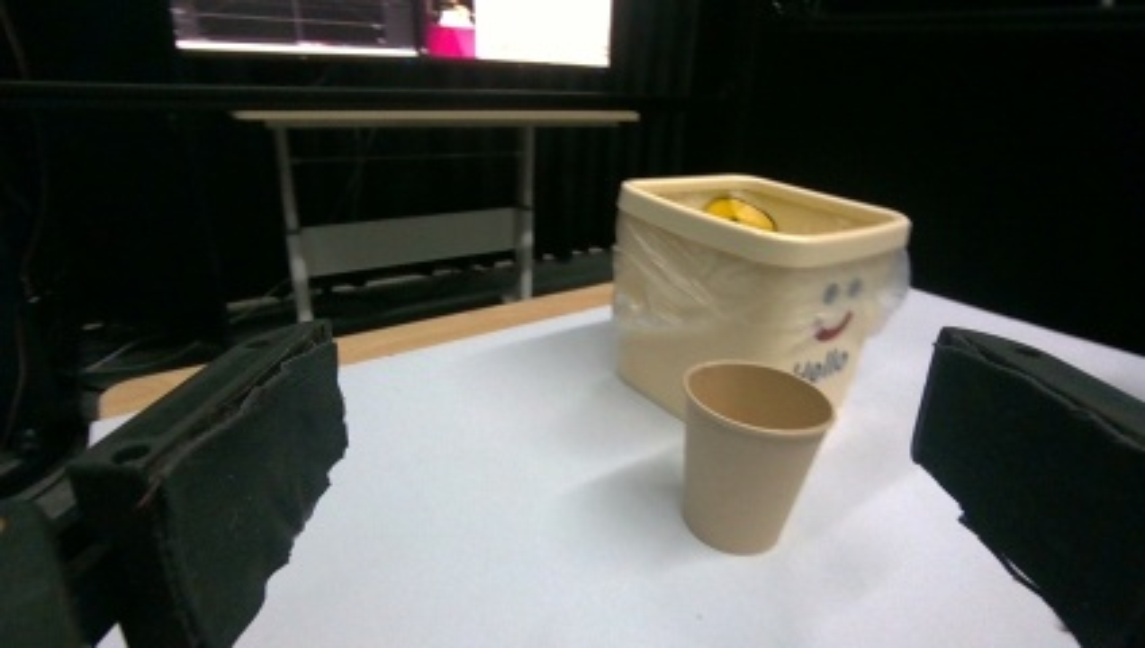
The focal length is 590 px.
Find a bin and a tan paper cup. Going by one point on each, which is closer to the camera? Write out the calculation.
Bin: at (776, 298), depth ≈ 34.4 cm
Tan paper cup: at (733, 487), depth ≈ 28.4 cm
Depths: 28.4 < 34.4
Closer: tan paper cup
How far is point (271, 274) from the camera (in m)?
1.89
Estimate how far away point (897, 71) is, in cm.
92.5
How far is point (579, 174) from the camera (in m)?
2.57
